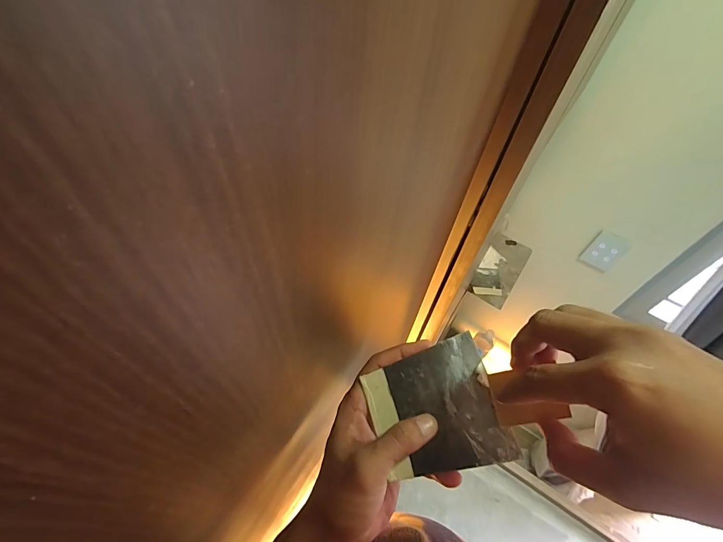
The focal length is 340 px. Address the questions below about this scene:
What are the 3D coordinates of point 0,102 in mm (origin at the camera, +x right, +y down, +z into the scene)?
(-185, -86, 176)

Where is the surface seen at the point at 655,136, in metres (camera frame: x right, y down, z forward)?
(0.875, -0.399, 1.019)

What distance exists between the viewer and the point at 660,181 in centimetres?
101.7

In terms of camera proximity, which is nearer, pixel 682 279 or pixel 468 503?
pixel 682 279

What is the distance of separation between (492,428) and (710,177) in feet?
3.608

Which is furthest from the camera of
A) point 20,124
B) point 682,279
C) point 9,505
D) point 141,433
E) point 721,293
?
point 682,279

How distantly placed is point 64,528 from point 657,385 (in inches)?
9.13

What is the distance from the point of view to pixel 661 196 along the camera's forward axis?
3.325ft

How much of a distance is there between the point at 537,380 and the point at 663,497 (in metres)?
0.075

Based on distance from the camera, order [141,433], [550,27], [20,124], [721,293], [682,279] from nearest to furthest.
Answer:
[141,433], [20,124], [550,27], [721,293], [682,279]

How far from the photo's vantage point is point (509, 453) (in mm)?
253

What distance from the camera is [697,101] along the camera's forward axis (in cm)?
92.3

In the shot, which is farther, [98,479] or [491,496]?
[491,496]

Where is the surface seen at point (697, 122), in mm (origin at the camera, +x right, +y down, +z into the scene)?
(908, -400, 924)

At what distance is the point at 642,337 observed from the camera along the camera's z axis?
180 mm

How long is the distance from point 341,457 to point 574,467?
0.499 feet

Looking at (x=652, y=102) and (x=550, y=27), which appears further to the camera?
(x=652, y=102)

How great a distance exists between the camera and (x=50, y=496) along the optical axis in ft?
0.261

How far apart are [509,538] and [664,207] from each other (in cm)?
133.4

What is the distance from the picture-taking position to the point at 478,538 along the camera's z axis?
1.350 metres

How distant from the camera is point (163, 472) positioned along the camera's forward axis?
4.65 inches

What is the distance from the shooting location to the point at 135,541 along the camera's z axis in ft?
0.418

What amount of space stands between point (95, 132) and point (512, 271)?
3.542 ft
